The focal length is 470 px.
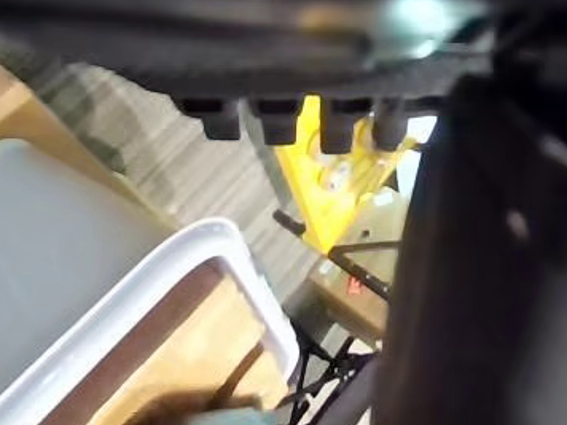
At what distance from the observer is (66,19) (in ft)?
0.172

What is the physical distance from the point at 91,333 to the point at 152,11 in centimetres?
33.6

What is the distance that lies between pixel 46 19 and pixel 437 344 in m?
0.057

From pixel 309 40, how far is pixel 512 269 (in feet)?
0.105

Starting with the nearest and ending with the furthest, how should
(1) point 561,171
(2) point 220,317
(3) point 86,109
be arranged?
(1) point 561,171 → (2) point 220,317 → (3) point 86,109

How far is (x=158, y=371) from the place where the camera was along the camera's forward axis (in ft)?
1.305

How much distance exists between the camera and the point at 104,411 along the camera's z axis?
37.5 cm

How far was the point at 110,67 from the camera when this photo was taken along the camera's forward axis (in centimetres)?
6.3

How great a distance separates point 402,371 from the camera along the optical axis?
0.203ft

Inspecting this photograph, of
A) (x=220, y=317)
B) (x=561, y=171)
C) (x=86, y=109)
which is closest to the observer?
(x=561, y=171)

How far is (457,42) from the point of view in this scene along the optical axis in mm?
52

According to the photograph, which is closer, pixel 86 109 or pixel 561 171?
pixel 561 171

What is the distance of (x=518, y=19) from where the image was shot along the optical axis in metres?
0.049

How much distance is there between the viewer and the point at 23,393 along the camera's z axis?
0.336m

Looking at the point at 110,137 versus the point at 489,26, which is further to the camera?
the point at 110,137

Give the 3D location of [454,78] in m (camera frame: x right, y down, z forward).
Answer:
(0.022, -0.017, 0.060)

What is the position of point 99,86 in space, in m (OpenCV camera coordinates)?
(-0.314, -0.217, 0.830)

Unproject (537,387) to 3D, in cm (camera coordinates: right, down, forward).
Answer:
(2.4, 1.7, 4.6)

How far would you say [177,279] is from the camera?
1.202 feet

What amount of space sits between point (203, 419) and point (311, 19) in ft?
1.461
